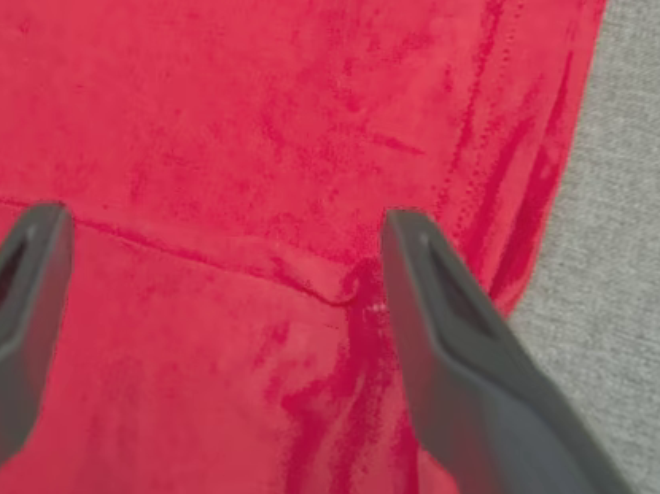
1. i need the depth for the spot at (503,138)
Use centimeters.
17.9 cm, roughly.
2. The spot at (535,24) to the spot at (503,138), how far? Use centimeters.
Straight line: 3.1 cm.
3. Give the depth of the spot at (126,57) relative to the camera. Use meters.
It's 0.190 m away.
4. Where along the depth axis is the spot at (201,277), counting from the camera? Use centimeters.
The spot at (201,277) sits about 16.8 cm away.
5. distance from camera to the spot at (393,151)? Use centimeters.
That's 17.9 cm.
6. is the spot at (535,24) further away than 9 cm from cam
Yes
